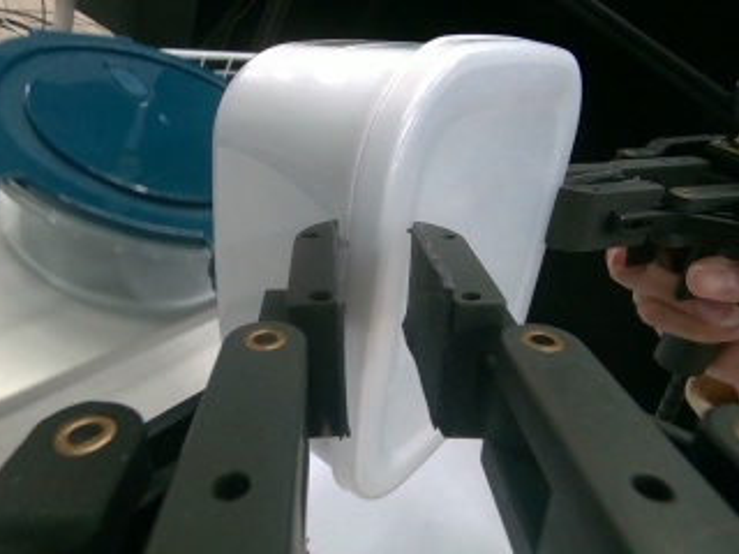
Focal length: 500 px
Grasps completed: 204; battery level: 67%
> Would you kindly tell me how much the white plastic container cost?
I'm sorry, but the photo doesn't show what the container cost.
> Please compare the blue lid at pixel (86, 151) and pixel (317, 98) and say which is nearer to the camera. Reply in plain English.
Pixel (317, 98), by the look of it.
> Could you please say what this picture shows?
It shows a close-up view past black gripper jaws towards a white plastic container, with a blue-lidded container and a person's hand nearby.
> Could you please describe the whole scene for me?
A white plastic container with rounded corners is tipped on its side, with the black jaws of a gripper on either side of its rim. To the left, a clear round container with a blue lid sits on a white surface. On the right, a hand is near another black gripper-like device, against a dark background.
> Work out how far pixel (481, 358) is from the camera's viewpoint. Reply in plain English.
That's 8.4 cm.
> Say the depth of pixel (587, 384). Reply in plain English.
It's about 6.7 cm away.
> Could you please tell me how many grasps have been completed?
204 grasps
